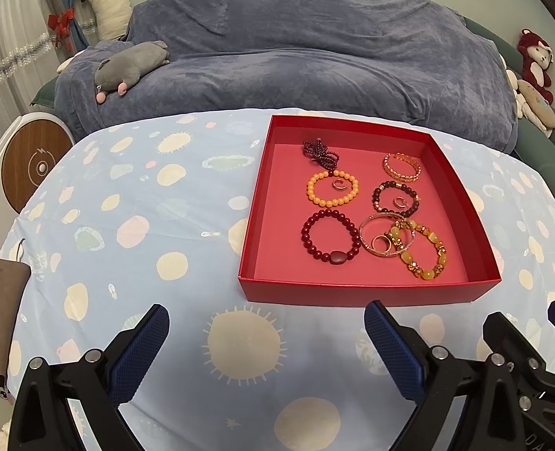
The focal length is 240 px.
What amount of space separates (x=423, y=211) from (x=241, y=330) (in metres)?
0.25

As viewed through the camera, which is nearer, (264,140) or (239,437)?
(239,437)

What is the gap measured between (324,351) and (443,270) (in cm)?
15.3

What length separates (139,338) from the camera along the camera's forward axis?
68 mm

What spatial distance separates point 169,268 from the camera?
219 mm

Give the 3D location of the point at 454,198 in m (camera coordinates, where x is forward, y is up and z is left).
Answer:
(0.237, 0.035, -0.219)

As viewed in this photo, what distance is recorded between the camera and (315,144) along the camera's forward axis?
0.32 metres

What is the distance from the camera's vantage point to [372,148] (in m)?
0.33

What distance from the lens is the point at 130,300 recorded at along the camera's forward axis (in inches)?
7.72

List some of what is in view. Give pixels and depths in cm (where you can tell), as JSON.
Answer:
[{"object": "yellow bead bracelet", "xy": [420, 249]}, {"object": "gold chain bangle", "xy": [402, 167]}, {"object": "dark red bead bracelet", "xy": [329, 236]}, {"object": "orange bead bracelet", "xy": [333, 189]}, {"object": "blue-covered sofa", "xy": [284, 58], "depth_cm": 79.6}, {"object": "shallow red box", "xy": [358, 292], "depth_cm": 16.4}]

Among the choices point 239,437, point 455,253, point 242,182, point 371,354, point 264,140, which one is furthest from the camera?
point 264,140

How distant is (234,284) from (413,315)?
0.17 meters

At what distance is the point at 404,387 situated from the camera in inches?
2.36

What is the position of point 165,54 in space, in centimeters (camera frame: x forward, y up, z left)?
(91.7, 90.2, 56.7)

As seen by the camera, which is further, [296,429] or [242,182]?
[242,182]

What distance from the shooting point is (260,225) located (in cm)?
23.6

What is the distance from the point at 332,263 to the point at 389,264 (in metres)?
0.06

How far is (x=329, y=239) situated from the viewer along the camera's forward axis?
237mm
